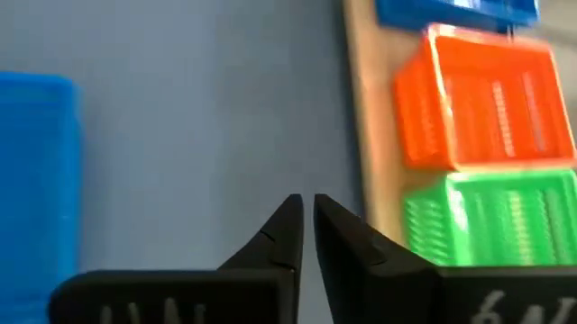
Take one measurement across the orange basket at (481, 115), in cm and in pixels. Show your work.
True size ≈ 15.3 cm
Edges: (395, 98), (561, 94)
Size in the image = √((561 - 395)² + (98 - 94)²) = 166 px
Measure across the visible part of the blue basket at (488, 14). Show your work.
True size ≈ 15.4 cm
Edges: (378, 16), (538, 16)
Size in the image = 538 - 378 = 160 px
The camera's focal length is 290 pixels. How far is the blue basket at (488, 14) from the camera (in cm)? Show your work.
Depth = focal length · true size / size in the image = 290 · 15.4 / 160 = 27.9 cm
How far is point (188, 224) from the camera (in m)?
0.242
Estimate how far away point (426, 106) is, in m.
0.235
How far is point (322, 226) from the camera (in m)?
0.087
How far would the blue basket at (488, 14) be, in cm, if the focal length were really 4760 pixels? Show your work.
Depth = focal length · true size / size in the image = 4760 · 15.4 / 160 = 458.1 cm
